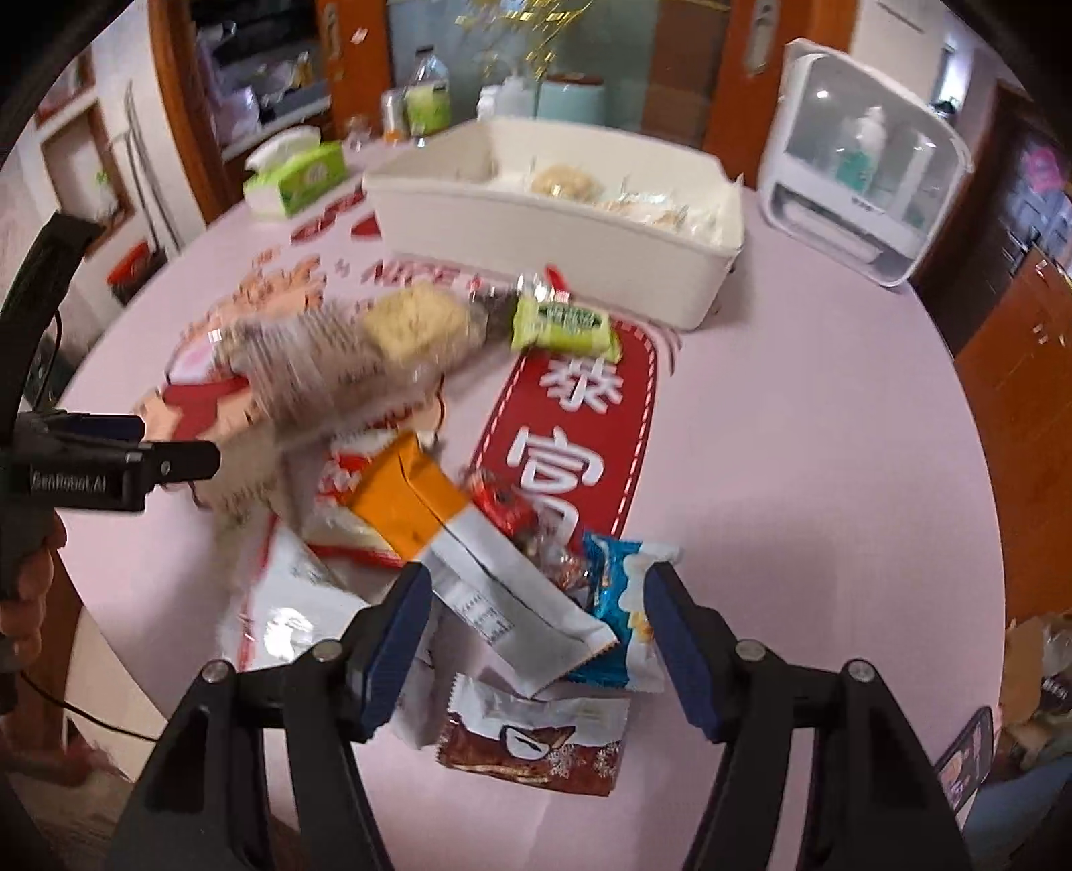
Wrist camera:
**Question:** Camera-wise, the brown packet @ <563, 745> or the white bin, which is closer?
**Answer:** the brown packet

